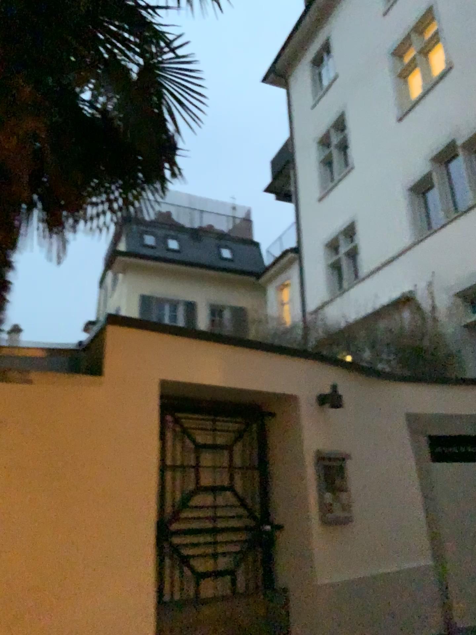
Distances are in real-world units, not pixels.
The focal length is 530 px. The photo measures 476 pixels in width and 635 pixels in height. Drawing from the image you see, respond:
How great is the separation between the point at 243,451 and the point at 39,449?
1.89 m

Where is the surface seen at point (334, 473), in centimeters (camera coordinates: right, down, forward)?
(83, 139, 453)

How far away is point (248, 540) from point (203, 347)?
5.51 feet

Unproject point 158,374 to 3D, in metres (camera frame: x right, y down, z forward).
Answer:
(-0.57, 0.46, 3.88)

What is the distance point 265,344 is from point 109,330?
4.75 ft

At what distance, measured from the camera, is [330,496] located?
175 inches

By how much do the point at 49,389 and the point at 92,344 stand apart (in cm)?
45

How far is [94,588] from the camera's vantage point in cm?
319

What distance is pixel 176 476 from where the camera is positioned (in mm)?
4227

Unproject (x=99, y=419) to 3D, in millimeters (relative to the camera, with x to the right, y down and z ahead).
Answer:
(-914, 719, 3531)

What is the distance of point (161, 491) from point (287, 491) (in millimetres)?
1144

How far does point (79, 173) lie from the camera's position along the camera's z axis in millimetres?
3227

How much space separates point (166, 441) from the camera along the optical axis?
4.25m

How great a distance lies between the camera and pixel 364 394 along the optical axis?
16.1ft

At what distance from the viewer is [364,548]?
4453mm

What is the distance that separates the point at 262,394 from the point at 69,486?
1.82 metres

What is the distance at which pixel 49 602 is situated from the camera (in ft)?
9.97

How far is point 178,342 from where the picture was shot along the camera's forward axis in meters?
4.10
